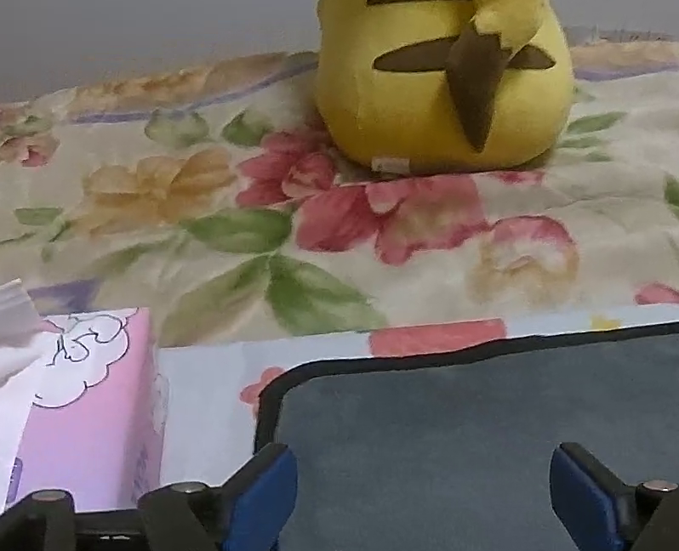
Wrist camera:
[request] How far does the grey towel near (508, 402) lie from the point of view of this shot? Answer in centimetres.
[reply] approx. 29.2cm
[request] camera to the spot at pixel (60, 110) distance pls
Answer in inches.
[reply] approx. 27.5in
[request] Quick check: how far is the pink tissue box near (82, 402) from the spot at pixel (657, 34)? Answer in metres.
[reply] approx. 1.767m
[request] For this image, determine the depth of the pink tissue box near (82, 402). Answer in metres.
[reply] approx. 0.235m
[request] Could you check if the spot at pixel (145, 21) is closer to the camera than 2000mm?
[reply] yes
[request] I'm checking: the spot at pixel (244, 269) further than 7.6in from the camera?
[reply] yes
